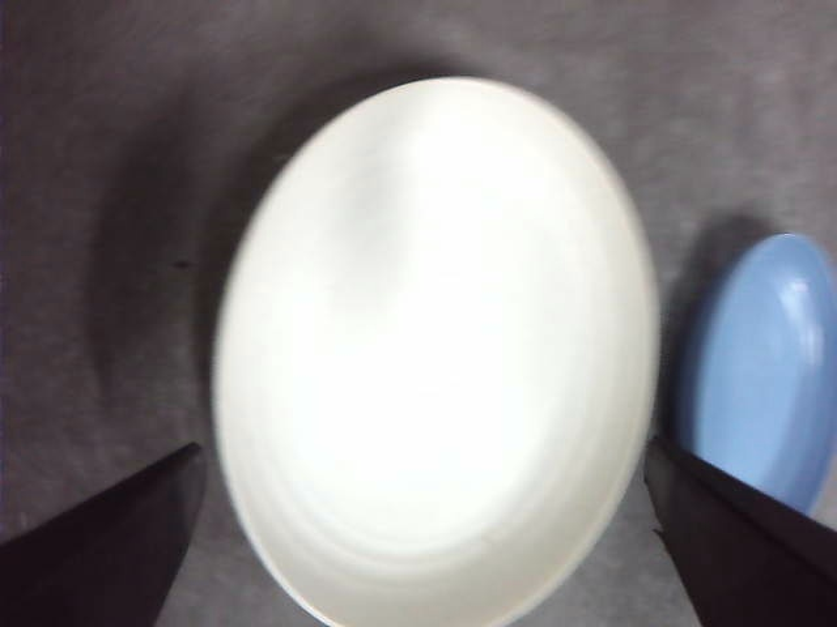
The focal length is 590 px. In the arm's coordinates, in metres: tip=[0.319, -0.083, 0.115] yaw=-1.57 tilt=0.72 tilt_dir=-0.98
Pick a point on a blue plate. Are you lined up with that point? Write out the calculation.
Blue plate: pixel (756, 412)
Where the gripper would land if lowered straight down: (277, 411)
Gap right in the image ≈ 0.325 m
Gap up in the image ≈ -0.030 m
Image right, in the arm's axes = (cos(yaw), sin(yaw)) = (cos(-1.57), sin(-1.57)) = (0.001, -1.000)
Image up, in the arm's axes = (-sin(yaw), cos(yaw)) = (1.000, 0.001)
Move = gap right × image right + gap up × image up = 0.325 × (0.001, -1.000) + (-0.030) × (1.000, 0.001) = (-0.030, -0.325) m
New position = tip + move = (0.319, -0.083) + (-0.030, -0.325) = (0.289, -0.408) m
Distance to move = √((-0.030)² + (-0.325)²) = 0.326 m
Lined up (within 0.02 m)? 0.326 ≥ 0.02, so no
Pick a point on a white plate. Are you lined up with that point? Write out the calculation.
White plate: pixel (437, 365)
Where the gripper would land if lowered straight down: (277, 411)
Gap right in the image ≈ 0.067 m
Gap up in the image ≈ 0.011 m
Image right, in the arm's axes = (cos(yaw), sin(yaw)) = (cos(-1.57), sin(-1.57)) = (0.001, -1.000)
Image up, in the arm's axes = (-sin(yaw), cos(yaw)) = (1.000, 0.001)
Move = gap right × image right + gap up × image up = 0.067 × (0.001, -1.000) + 0.011 × (1.000, 0.001) = (0.011, -0.067) m
New position = tip + move = (0.319, -0.083) + (0.011, -0.067) = (0.330, -0.150) m
Distance to move = √(0.011² + (-0.067)²) = 0.068 m
Lined up (within 0.02 m)? 0.068 ≥ 0.02, so no
